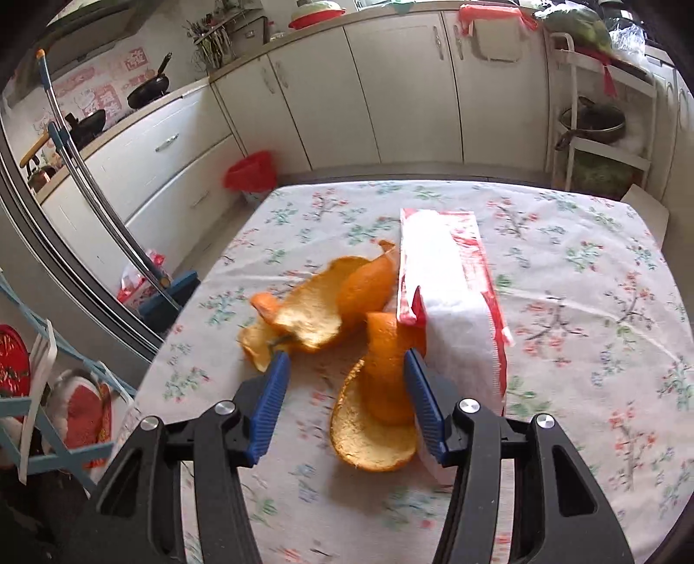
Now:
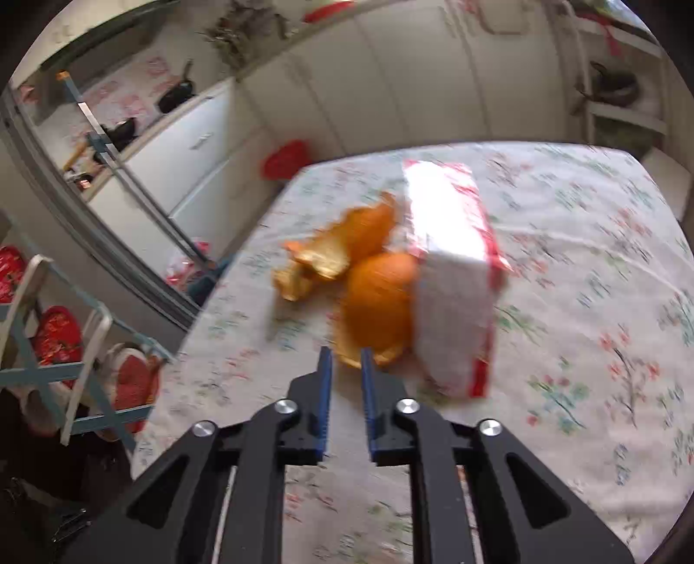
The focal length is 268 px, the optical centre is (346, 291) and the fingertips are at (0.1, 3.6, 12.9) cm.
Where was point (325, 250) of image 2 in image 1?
[307, 309]
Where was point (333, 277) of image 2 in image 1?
[319, 346]
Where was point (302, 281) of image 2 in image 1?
[278, 348]
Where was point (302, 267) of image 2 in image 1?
[279, 333]
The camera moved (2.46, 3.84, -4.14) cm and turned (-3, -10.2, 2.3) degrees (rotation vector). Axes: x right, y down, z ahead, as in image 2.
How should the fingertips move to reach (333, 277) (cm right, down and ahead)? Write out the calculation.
Same point in image 1: (319, 346)
Lens distortion: small
Corrected for the turn = (319, 346) rotated by (3, 10.2, -2.3) degrees = (369, 331)
Parallax in y = 331 − 277 = 54 px
Pixels from centre = 331 − 291 = 40 px
Depth = (focal length × move down − pixels from centre × move ahead) / parallax = (268 × 3.84 − 40 × (-4.14)) / 54 = (1029.12 − (-165.6)) / 54 = 1194.72 / 54 = 22.1 cm
Right of the camera = (x − centre x) × depth / focal length = (333 − 346) × 22.1 / 268 = -1.1 cm
Down from the camera = (y − centre y) × depth / focal length = (277 − 291) × 22.1 / 268 = -1.2 cm
Offset = (right, down, depth) − fingertips = (-1.1, -1.2, 22.1) − (0.1, 3.6, 12.9) = (-1.2, -4.8, 9.2) cm
Between the fingers? no
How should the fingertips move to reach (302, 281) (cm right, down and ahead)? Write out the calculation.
Same point in image 1: (278, 348)
Lens distortion: small
Corrected for the turn = (278, 348) rotated by (3, 10.2, -2.3) degrees = (329, 334)
Parallax in y = 334 − 281 = 53 px
Pixels from centre = 334 − 291 = 43 px
Depth = (focal length × move down − pixels from centre × move ahead) / parallax = (268 × 3.84 − 43 × (-4.14)) / 53 = (1029.12 − (-178.02)) / 53 = 1207.14 / 53 = 22.8 cm
Right of the camera = (x − centre x) × depth / focal length = (302 − 346) × 22.8 / 268 = -3.7 cm
Down from the camera = (y − centre y) × depth / focal length = (281 − 291) × 22.8 / 268 = -0.9 cm
Offset = (right, down, depth) − fingertips = (-3.7, -0.9, 22.8) − (0.1, 3.6, 12.9) = (-3.8, -4.5, 9.9) cm
Between the fingers? no
